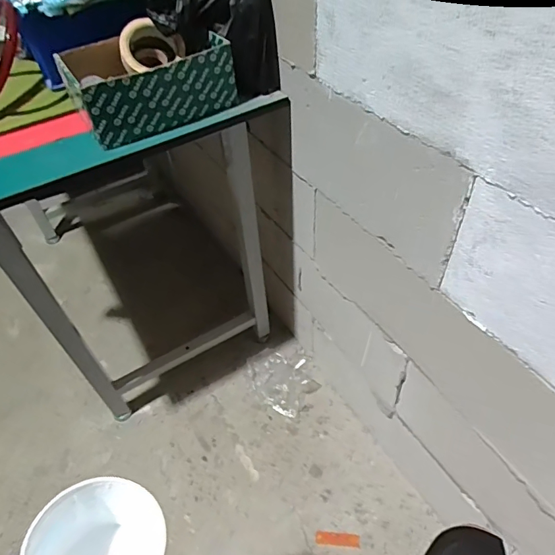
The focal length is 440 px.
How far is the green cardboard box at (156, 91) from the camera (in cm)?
73.0
